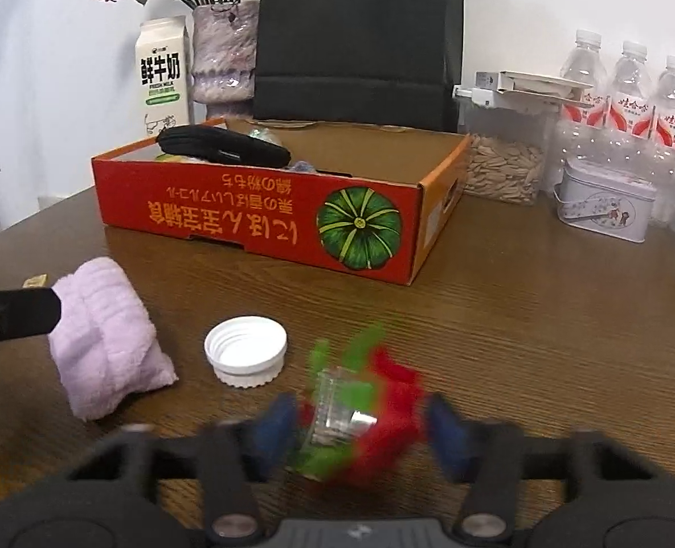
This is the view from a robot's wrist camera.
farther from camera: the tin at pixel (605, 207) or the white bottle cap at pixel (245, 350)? tin
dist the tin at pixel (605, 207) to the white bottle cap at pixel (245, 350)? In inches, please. 14.9
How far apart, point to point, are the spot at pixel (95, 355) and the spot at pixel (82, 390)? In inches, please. 0.7
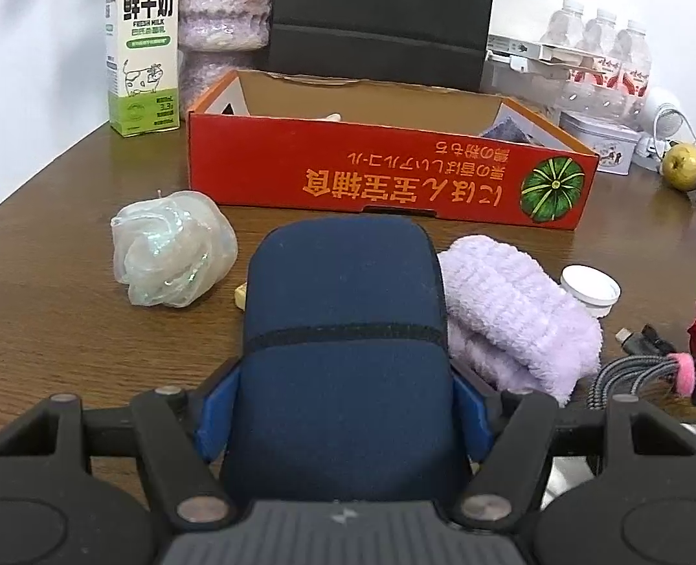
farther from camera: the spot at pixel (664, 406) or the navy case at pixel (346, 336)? spot at pixel (664, 406)
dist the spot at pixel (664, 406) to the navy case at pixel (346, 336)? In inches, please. 7.1
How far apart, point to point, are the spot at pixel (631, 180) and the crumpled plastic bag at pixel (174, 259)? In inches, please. 23.6
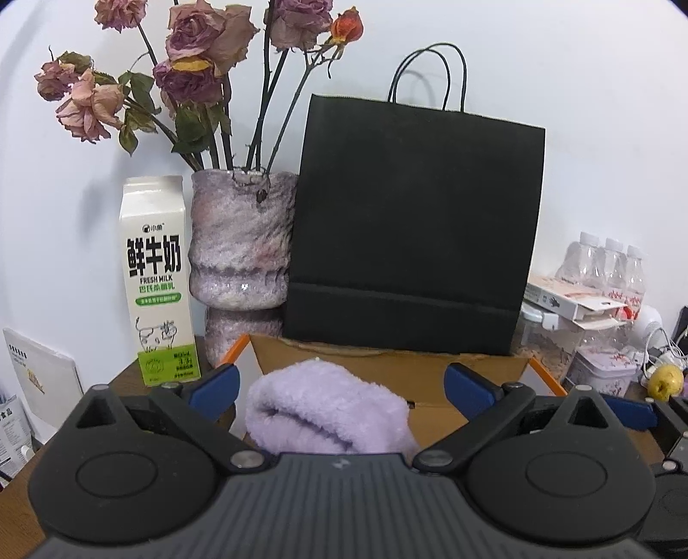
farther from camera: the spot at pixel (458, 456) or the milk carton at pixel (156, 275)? milk carton at pixel (156, 275)
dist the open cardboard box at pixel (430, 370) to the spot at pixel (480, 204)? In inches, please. 7.0
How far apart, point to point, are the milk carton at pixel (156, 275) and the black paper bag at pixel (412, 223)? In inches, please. 10.4
